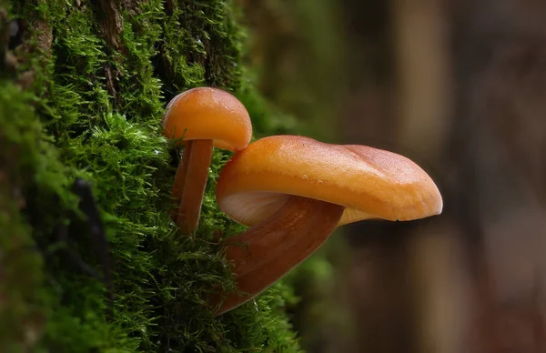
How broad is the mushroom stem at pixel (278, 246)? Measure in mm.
10 millimeters
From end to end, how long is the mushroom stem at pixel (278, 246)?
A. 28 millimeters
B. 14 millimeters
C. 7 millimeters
A
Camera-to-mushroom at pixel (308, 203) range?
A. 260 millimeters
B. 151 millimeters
B
